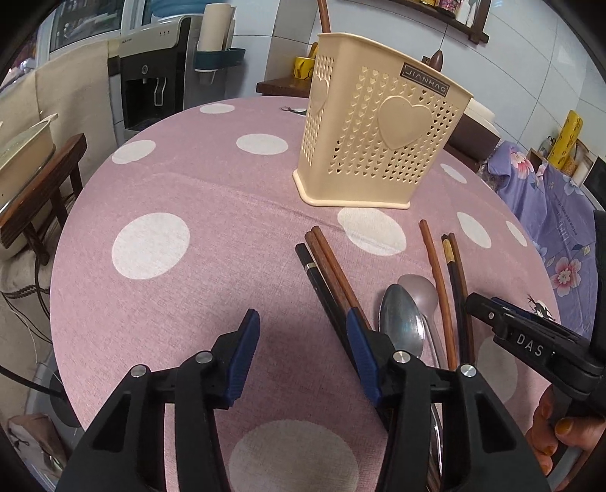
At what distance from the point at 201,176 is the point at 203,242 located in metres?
0.09

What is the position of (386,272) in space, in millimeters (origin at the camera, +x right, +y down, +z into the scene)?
(68, 15, 180)

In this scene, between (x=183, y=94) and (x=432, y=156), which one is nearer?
(x=432, y=156)

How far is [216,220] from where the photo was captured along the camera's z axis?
0.18 metres

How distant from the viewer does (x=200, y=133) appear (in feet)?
0.92

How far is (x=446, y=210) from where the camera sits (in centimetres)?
27.2

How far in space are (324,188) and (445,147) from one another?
2.052 ft

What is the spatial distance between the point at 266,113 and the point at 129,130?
0.67 meters

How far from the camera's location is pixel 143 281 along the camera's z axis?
13.2 centimetres

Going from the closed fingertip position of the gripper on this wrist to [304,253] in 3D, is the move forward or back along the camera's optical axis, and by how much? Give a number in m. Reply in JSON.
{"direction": "forward", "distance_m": 0.039}

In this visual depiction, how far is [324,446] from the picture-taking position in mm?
93

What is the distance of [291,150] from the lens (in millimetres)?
282

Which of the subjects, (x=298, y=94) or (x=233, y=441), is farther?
(x=298, y=94)

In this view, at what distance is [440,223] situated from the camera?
0.811 ft

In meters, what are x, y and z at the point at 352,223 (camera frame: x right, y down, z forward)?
(0.046, -0.028, 0.210)

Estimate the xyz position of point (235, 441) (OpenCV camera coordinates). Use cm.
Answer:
(-3.5, 9.7, 8.7)

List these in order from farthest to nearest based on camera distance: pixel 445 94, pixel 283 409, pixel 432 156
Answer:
pixel 432 156 → pixel 445 94 → pixel 283 409

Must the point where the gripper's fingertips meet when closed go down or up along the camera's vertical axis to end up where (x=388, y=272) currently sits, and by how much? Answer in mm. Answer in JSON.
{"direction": "up", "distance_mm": 20}

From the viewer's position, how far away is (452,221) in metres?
0.26

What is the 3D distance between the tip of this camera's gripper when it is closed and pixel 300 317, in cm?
1.2

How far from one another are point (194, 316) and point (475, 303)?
0.681ft

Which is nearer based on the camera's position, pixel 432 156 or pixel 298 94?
pixel 432 156

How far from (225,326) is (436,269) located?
0.596 feet

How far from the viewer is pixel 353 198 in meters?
0.22

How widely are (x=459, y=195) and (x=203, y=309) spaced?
408 mm

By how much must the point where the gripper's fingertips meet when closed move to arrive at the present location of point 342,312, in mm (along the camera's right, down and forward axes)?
(25, 3, 14)

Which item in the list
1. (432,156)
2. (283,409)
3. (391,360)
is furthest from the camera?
(432,156)
